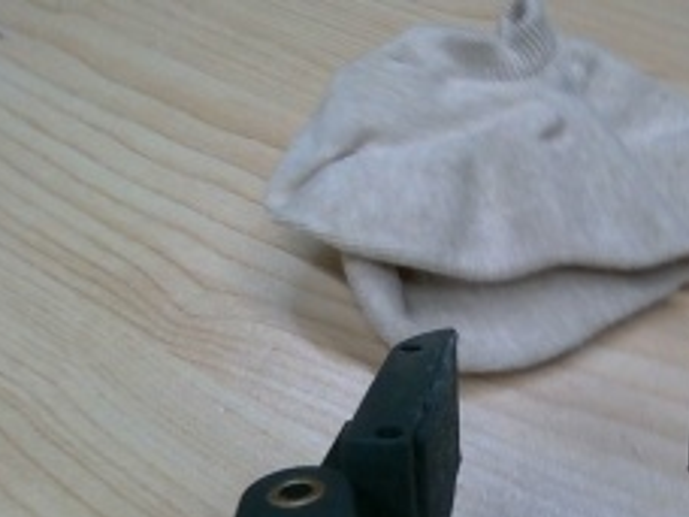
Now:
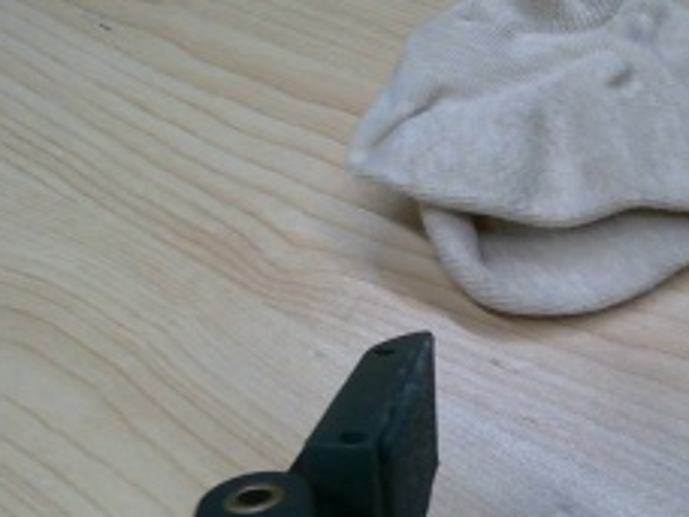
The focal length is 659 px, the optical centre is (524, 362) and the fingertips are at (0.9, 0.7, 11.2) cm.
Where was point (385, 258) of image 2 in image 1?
[304, 305]
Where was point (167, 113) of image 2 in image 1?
[65, 134]
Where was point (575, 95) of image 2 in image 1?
[506, 145]
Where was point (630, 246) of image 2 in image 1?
[558, 302]
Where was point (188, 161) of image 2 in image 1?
[88, 190]
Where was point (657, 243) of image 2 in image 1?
[586, 299]
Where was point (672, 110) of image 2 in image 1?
[603, 165]
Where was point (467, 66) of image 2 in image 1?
[395, 110]
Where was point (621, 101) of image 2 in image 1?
[552, 154]
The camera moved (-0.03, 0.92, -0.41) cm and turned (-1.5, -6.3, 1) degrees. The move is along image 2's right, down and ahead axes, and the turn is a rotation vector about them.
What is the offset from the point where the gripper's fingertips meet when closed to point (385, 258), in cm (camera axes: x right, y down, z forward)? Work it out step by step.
In image 1: (304, 305)
Lens distortion: small
Corrected for the turn = (304, 305) rotated by (1.5, 6.3, -1) degrees = (380, 293)
Disparity in y = 293 − 258 = 35 px
Pixels from centre = 293 − 362 = -69 px
Depth = (focal length × move down − pixels from centre × move ahead) / disparity = (659 × 0.92 − (-69) × (-0.41)) / 35 = (606.28 − 28.29) / 35 = 577.99 / 35 = 16.5 cm
Right of the camera = (x − centre x) × depth / focal length = (385 − 524) × 16.5 / 659 = -3.5 cm
Down from the camera = (y − centre y) × depth / focal length = (258 − 362) × 16.5 / 659 = -2.6 cm
From the fingertips = (right, down, depth) − fingertips = (-3.5, -2.6, 16.5) − (0.9, 0.7, 11.2) = (-4.4, -3.3, 5.3) cm
Would the fingertips close on that exact spot? no
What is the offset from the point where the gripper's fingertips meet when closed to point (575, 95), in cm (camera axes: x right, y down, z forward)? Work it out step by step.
In image 1: (506, 145)
Lens distortion: small
Corrected for the turn = (506, 145) rotated by (1.5, 6.3, -1) degrees = (575, 125)
Disparity in y = 125 − 95 = 30 px
Pixels from centre = 125 − 362 = -237 px
Depth = (focal length × move down − pixels from centre × move ahead) / disparity = (659 × 0.92 − (-237) × (-0.41)) / 30 = (606.28 − 97.17) / 30 = 509.11 / 30 = 17.0 cm
Right of the camera = (x − centre x) × depth / focal length = (575 − 524) × 17.0 / 659 = 1.3 cm
Down from the camera = (y − centre y) × depth / focal length = (95 − 362) × 17.0 / 659 = -6.9 cm
From the fingertips = (right, down, depth) − fingertips = (1.3, -6.9, 17.0) − (0.9, 0.7, 11.2) = (0.4, -7.6, 5.8) cm
Would the fingertips close on that exact spot? no
